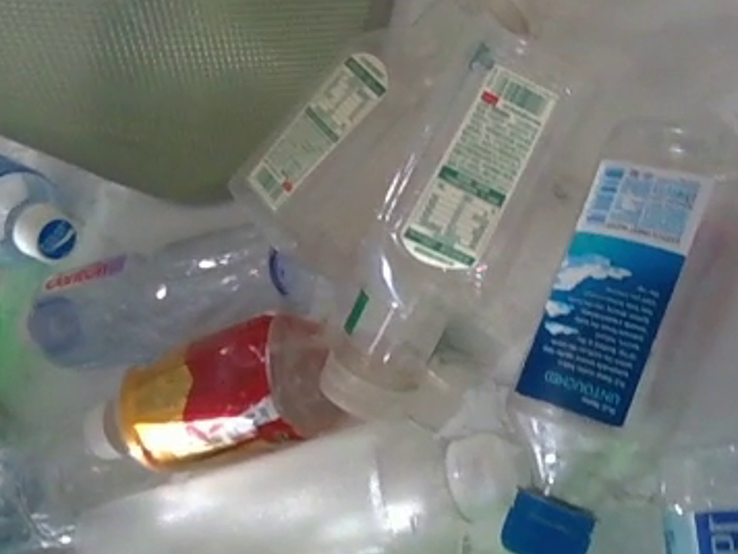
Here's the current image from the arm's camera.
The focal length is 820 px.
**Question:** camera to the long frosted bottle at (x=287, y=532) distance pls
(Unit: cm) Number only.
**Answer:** 31.6

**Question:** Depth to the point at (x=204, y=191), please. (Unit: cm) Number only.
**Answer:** 44.7

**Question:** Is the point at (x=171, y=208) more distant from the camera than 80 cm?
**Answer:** no

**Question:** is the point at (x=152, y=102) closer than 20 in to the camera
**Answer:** yes

